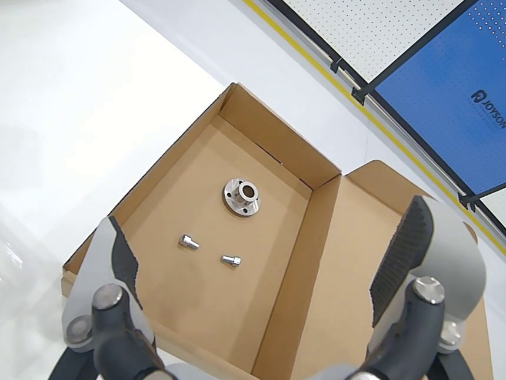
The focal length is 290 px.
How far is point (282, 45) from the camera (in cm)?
161.0
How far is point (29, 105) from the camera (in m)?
0.284
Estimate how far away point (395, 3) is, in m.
1.304
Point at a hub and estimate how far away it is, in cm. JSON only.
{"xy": [241, 196], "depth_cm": 35.2}
